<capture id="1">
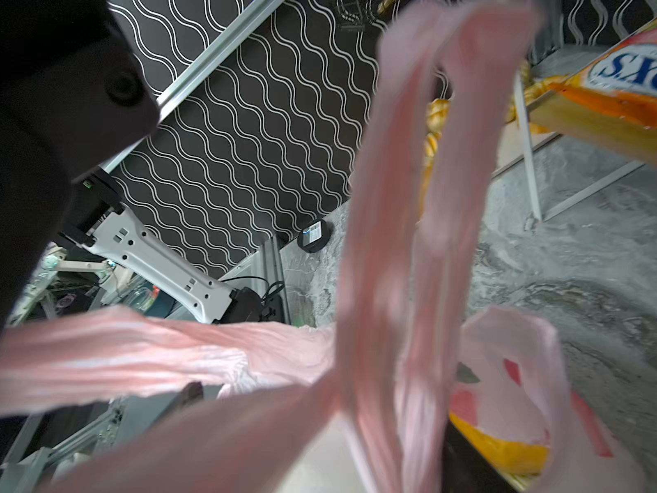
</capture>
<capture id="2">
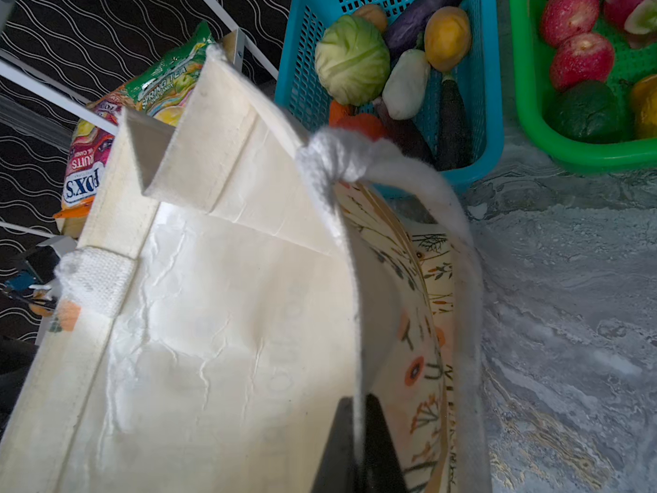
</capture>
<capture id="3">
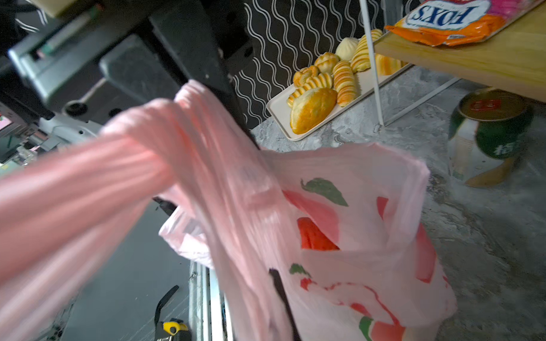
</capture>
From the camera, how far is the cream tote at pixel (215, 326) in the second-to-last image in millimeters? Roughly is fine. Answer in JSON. {"value_mm": 225}
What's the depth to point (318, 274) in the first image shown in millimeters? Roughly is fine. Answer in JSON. {"value_mm": 575}
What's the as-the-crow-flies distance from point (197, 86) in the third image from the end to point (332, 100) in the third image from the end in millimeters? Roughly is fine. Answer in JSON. {"value_mm": 278}
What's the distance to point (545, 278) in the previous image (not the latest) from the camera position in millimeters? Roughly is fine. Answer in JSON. {"value_mm": 297}
